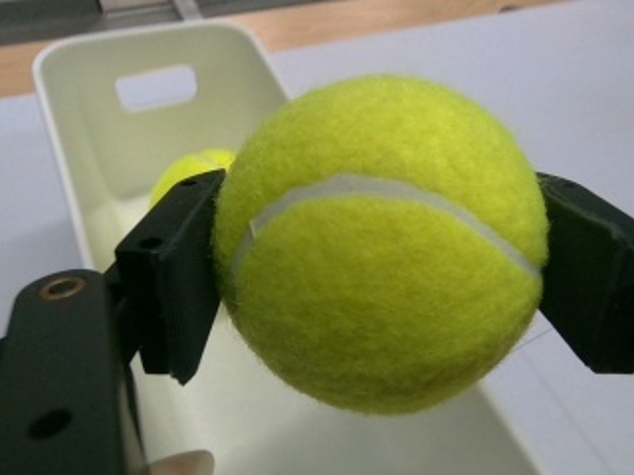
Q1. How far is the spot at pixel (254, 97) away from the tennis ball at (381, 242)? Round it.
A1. Approx. 8 in.

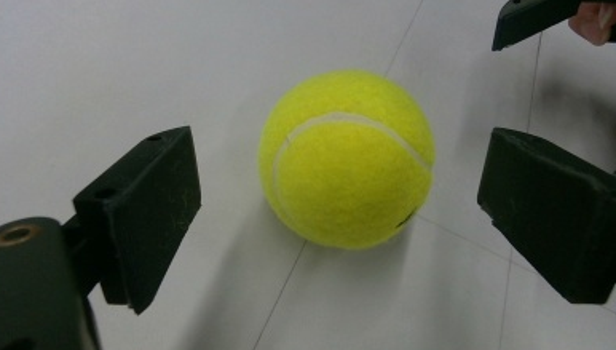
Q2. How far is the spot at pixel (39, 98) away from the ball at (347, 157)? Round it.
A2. Approx. 6 in.

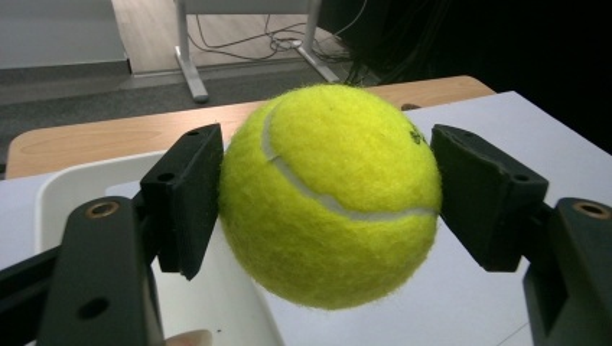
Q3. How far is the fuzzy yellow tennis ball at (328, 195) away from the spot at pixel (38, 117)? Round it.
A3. Approx. 67 in.

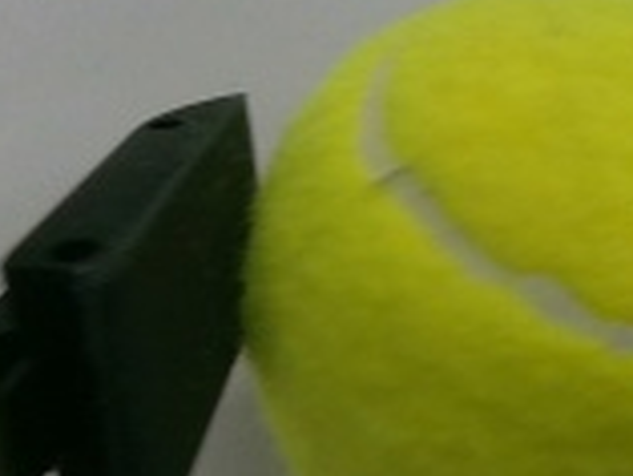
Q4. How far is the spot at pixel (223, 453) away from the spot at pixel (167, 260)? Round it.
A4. Approx. 2 in.

